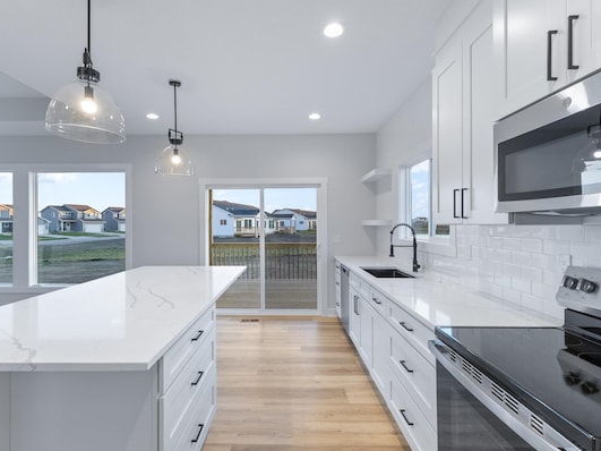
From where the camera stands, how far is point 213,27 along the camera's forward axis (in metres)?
2.10

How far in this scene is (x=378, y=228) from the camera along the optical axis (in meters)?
4.60

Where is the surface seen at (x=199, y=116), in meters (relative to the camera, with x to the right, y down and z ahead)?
(-1.24, -1.34, 3.80)

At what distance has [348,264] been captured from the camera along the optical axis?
367 centimetres

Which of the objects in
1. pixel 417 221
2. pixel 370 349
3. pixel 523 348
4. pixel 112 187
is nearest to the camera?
pixel 523 348

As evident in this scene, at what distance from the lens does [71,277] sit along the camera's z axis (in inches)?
183

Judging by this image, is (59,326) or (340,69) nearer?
(59,326)

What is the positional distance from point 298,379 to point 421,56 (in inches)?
113

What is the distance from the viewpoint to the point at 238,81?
114 inches

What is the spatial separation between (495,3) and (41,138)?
218 inches

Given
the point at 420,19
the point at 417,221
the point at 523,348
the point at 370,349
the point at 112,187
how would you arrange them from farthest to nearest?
the point at 112,187 → the point at 417,221 → the point at 370,349 → the point at 420,19 → the point at 523,348

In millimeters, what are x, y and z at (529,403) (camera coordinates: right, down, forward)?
(573, 450, 837)

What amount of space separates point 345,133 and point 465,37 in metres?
2.94

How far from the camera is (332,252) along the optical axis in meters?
4.73

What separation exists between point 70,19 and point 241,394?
9.61ft

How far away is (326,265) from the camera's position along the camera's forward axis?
186 inches

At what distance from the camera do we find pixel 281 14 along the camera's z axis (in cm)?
199

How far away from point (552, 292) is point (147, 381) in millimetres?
1812

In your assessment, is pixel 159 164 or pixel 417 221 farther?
pixel 417 221

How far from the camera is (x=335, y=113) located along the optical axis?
3.83m

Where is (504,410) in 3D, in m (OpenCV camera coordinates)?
(0.56, 0.51, 0.91)

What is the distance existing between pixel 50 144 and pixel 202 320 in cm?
445

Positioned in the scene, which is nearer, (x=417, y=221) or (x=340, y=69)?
(x=340, y=69)
